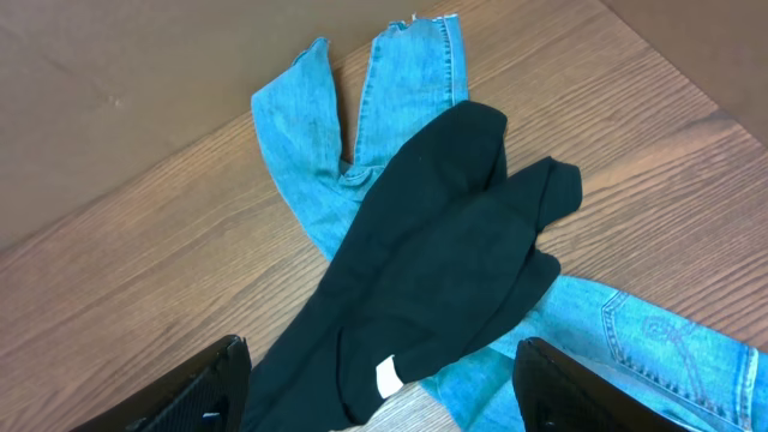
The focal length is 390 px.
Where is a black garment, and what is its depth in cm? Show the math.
Position in the image: (438, 276)
Endpoints: (340, 249), (478, 348)
Apparent span = sqrt((478 - 340)^2 + (348 - 249)^2) = 170 px
Actual span: about 19.1 cm
Depth = focal length * actual span / apparent span = 390 * 19.1 / 170 = 43.8 cm
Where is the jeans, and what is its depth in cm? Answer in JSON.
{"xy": [694, 373], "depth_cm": 37.6}
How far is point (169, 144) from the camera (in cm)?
60.3
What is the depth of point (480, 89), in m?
0.566
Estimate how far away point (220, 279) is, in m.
0.540
